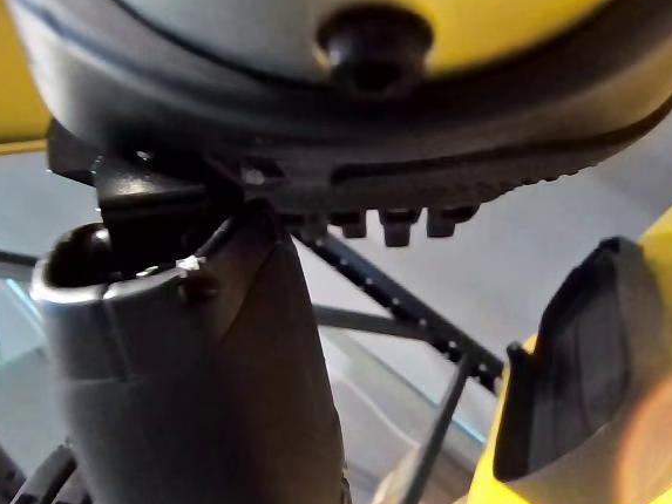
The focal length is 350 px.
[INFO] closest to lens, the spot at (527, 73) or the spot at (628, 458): spot at (527, 73)
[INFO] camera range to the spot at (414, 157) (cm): 6
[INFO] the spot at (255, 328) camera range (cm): 6
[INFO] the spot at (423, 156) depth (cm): 6
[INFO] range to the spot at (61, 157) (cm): 7
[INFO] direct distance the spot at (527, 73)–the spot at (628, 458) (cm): 23
